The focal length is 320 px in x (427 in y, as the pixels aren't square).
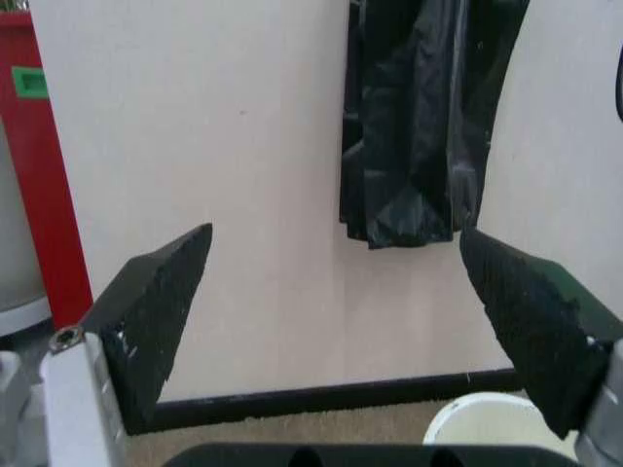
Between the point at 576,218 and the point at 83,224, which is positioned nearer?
the point at 83,224

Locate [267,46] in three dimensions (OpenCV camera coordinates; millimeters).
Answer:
(-67, -217, 474)

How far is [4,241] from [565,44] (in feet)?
3.815

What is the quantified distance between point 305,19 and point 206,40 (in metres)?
0.148

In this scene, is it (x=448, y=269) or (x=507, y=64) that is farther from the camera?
(x=448, y=269)

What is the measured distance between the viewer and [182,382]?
2.120 ft

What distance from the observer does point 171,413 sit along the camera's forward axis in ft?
2.162

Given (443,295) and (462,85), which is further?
(443,295)

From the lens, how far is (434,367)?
0.734 m

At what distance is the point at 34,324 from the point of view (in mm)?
786

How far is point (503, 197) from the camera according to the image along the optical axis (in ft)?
2.018

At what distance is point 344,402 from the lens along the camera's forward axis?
0.719 metres

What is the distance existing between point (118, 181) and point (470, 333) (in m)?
0.748

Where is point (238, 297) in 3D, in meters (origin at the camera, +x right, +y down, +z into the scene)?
(-0.141, 0.087, 0.602)

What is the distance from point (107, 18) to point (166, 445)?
0.591 m

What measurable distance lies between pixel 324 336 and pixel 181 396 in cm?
31.7

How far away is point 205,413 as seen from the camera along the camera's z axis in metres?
0.671

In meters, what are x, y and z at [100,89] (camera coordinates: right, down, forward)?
(-0.313, -0.165, 0.459)

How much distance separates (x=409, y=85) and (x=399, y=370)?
0.486 m

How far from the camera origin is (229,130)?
506 mm

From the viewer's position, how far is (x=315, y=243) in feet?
1.935
